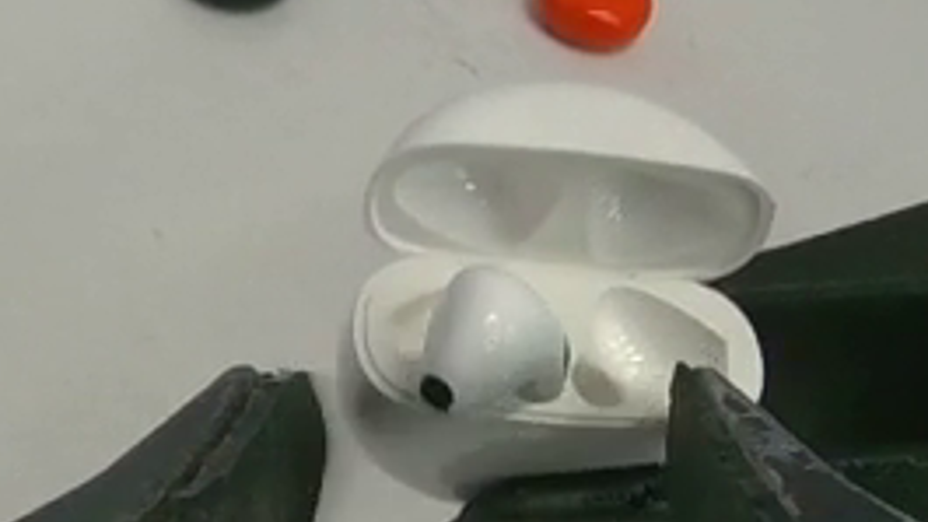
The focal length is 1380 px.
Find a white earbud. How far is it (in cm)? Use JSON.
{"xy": [495, 352], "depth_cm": 14.7}
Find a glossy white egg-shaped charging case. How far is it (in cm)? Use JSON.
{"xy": [597, 194], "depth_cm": 15.4}
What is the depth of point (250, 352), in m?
0.43
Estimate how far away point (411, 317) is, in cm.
15.3
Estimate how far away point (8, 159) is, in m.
0.46
